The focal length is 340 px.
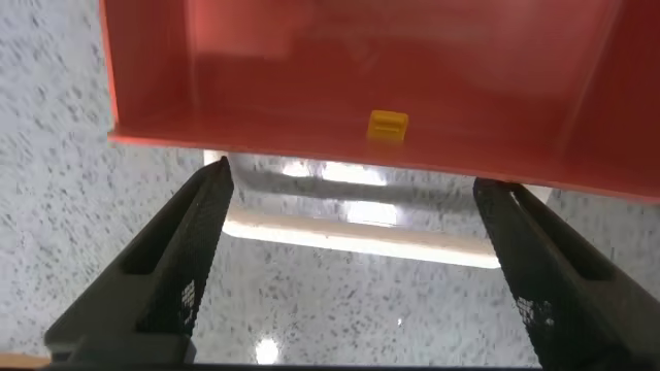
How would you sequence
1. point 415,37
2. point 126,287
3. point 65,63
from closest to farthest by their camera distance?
point 126,287, point 415,37, point 65,63

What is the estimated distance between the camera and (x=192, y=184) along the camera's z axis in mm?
98

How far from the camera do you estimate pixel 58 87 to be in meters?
0.17

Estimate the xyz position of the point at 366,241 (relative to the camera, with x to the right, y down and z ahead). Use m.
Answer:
(0.020, 0.027, 0.171)

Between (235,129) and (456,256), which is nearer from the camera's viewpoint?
(235,129)

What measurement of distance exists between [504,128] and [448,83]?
34mm

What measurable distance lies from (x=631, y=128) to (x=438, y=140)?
68 mm

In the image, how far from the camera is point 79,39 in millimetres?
166

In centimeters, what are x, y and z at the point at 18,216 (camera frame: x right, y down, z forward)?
(-19.2, 1.7, 20.6)

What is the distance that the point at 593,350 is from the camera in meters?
0.06

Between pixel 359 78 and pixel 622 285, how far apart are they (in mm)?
119

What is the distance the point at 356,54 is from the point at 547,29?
8.2 cm

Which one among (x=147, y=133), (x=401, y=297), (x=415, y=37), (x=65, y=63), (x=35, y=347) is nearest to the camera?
(x=147, y=133)

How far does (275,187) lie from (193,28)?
0.09m

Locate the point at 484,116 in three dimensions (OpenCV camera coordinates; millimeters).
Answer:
(72, -33, 153)

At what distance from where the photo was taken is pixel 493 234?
10.5 cm

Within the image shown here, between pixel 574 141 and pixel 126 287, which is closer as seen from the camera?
pixel 126 287

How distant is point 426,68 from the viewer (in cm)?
15.0

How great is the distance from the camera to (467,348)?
0.23m

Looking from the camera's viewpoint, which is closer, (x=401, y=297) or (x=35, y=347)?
(x=401, y=297)

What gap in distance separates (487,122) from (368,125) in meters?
0.06

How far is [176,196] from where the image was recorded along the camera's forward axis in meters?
0.09

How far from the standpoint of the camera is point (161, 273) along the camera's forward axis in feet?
0.23
